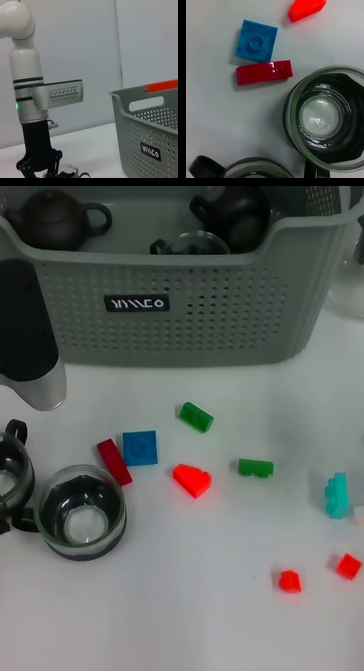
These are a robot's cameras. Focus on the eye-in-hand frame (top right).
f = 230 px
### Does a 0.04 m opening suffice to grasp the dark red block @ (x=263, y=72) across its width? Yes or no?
yes

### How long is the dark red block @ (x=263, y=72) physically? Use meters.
0.050 m

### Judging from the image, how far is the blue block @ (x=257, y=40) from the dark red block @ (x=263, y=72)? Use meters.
0.030 m

